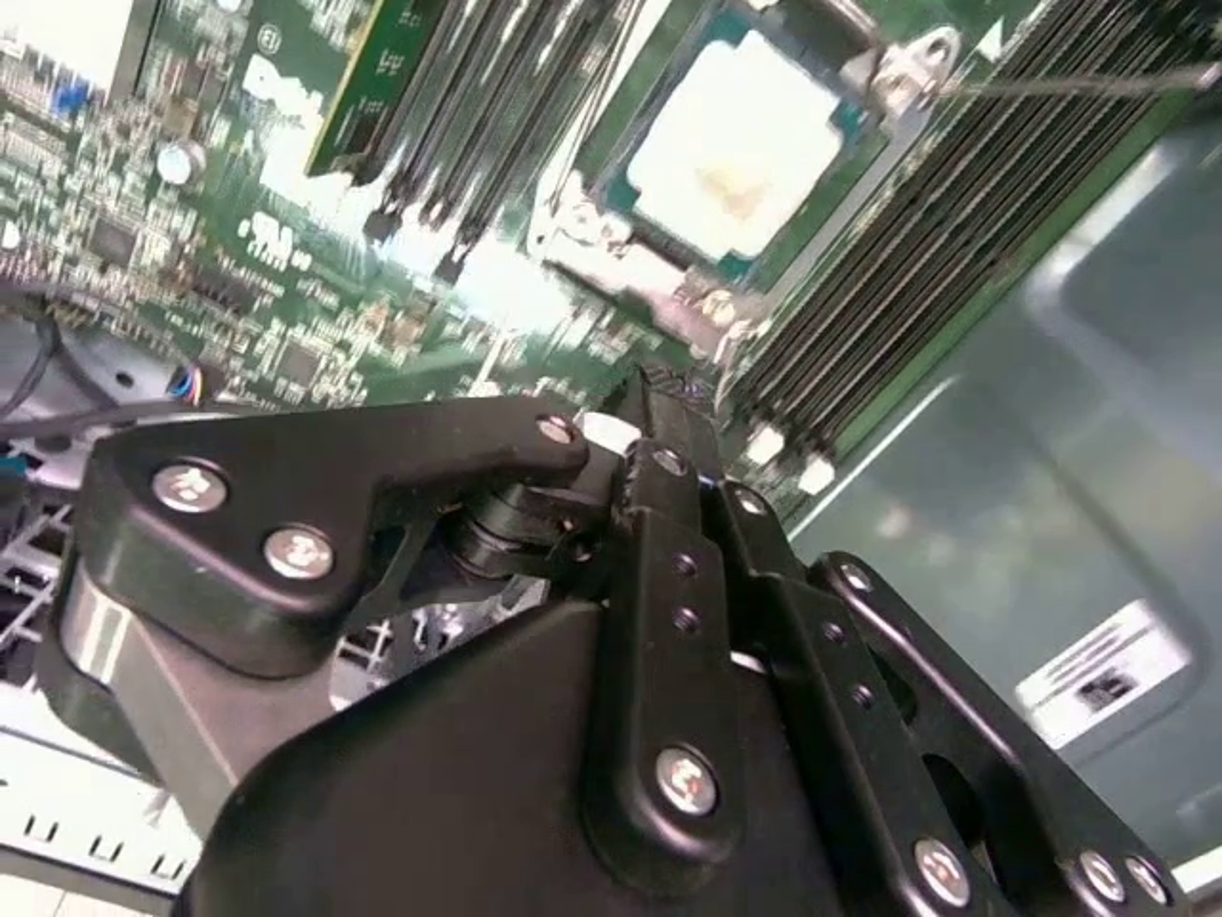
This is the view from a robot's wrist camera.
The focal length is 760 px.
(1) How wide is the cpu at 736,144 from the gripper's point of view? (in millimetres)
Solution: I'd say 43 millimetres.
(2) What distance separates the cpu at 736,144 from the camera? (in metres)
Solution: About 0.189 metres from the camera.
